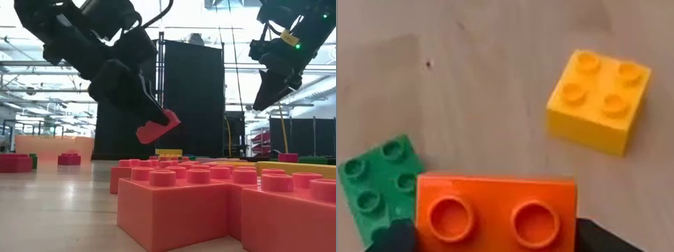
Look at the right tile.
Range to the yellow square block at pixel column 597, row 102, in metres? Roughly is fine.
0.20 metres
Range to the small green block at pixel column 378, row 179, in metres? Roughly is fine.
0.18 metres
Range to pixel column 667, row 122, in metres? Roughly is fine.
0.21 metres
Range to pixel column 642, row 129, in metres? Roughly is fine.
0.21 metres
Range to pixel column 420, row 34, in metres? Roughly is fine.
0.25 metres
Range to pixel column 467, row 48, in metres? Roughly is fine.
0.25 metres
